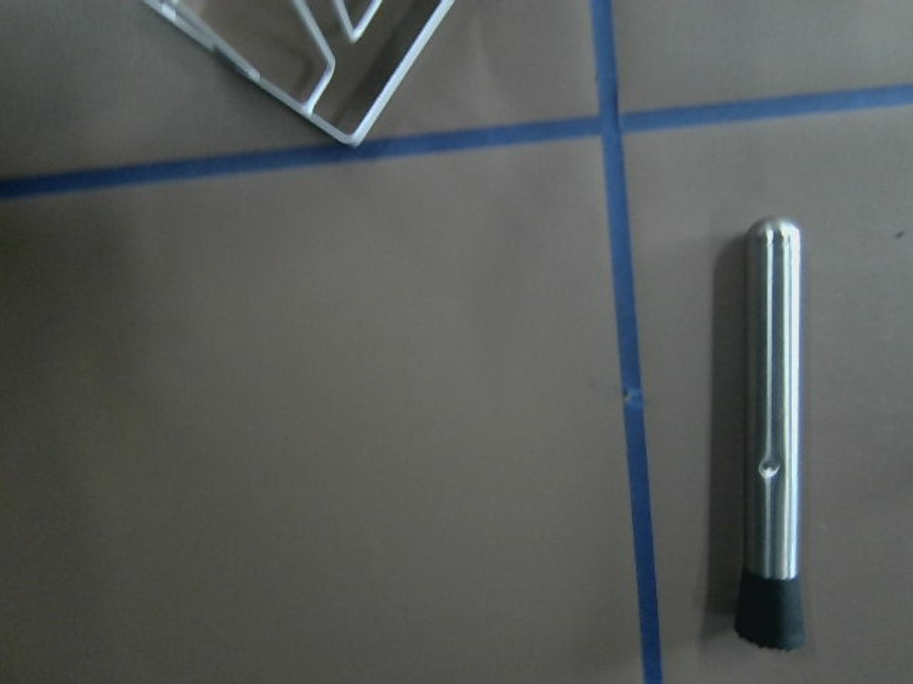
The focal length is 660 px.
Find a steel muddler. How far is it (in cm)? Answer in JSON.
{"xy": [771, 442], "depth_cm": 32.4}
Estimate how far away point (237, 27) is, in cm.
30.4
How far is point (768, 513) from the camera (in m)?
0.327
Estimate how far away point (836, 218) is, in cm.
31.8
